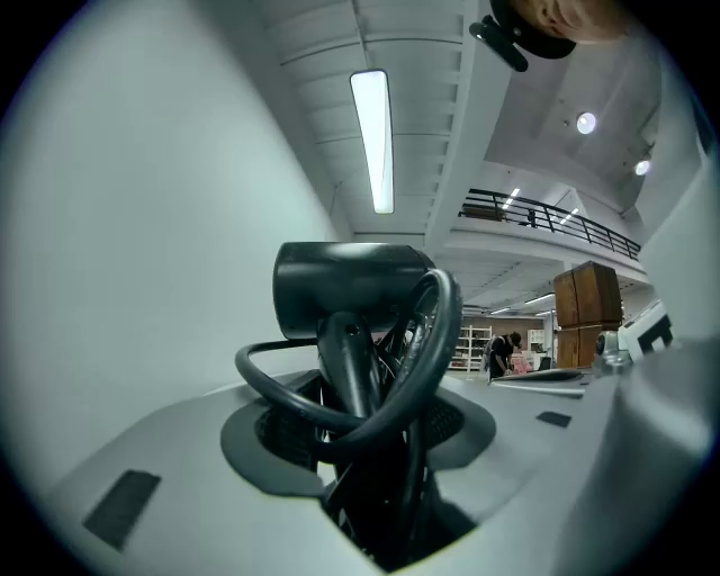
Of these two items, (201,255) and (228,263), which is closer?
(201,255)

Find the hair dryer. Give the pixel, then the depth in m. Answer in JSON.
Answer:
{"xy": [350, 290], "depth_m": 0.118}

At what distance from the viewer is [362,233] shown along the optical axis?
2.730 m

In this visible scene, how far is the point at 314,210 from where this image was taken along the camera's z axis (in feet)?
4.667

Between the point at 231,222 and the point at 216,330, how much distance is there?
50.7 cm

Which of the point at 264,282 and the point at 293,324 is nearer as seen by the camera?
the point at 293,324

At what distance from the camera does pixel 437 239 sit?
7.040 feet

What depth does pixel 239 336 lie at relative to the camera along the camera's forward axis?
2.478ft

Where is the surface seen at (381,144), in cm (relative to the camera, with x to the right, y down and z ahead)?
(15.3, -94.3, 91.8)

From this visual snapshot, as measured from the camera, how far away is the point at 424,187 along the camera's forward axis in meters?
1.623

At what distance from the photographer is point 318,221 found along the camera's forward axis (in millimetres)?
1529

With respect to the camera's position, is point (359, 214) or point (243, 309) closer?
point (243, 309)

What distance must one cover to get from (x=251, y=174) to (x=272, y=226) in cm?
32.8

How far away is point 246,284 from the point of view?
2.633ft

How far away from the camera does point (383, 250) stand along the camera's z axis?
0.434ft

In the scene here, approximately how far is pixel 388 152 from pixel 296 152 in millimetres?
685

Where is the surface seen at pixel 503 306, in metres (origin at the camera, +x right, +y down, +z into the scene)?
(4.169, 0.550, 4.017)

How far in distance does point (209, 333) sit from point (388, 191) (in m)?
1.587
